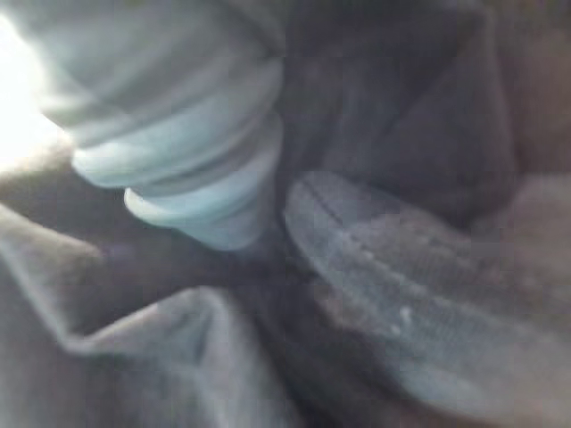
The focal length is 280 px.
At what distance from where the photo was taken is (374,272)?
2.56 inches

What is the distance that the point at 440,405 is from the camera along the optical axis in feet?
0.195

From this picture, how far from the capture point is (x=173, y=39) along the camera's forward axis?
0.052 metres

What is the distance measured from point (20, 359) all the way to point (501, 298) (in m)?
0.105

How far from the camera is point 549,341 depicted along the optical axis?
0.161 ft

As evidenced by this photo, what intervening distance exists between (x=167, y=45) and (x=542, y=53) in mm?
109

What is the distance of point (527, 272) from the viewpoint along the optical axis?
0.057 meters

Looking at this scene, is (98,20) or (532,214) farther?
(532,214)

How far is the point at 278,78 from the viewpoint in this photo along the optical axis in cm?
6.4

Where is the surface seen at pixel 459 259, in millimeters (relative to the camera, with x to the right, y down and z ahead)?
(41, 7, 62)

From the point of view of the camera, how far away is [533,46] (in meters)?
0.085

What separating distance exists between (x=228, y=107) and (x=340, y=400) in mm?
68

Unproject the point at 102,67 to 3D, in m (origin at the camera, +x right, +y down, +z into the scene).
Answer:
(-0.032, -0.030, 0.053)

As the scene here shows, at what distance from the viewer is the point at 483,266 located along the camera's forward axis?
0.060 metres

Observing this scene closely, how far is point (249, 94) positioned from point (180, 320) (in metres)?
0.053

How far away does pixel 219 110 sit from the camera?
6.0 centimetres

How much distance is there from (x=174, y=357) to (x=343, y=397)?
0.039 m

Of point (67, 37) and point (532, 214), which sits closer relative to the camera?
point (67, 37)

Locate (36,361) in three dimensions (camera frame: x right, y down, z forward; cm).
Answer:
(-5.2, 3.0, 6.3)

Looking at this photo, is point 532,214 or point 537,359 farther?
point 532,214
